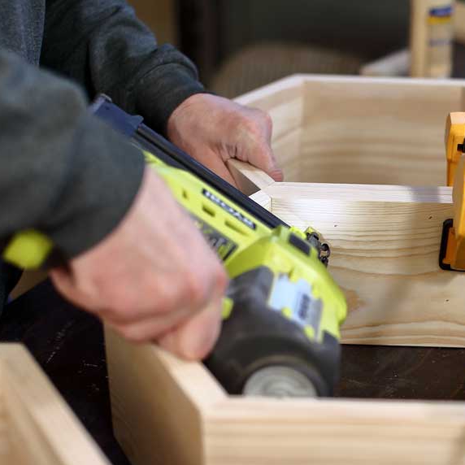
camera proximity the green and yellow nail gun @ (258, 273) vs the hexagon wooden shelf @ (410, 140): The green and yellow nail gun.
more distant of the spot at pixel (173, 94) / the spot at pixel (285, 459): The spot at pixel (173, 94).
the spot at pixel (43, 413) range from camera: 0.739 m.
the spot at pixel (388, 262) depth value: 0.985 m.
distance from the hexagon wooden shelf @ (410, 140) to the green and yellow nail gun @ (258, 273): 0.482 m.
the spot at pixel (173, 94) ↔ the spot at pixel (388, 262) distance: 0.259 m.
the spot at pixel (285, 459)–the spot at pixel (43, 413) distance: 0.142 m.
